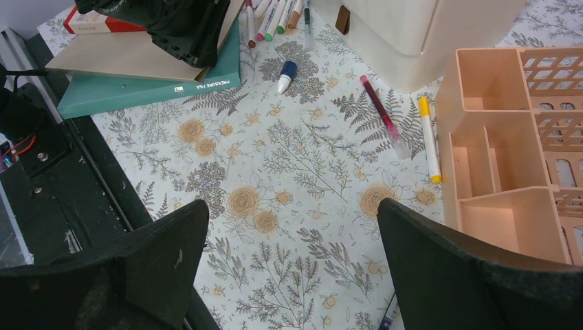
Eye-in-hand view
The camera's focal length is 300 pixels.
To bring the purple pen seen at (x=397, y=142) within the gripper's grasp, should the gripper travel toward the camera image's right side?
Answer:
yes
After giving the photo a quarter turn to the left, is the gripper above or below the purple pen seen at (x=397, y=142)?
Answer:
below
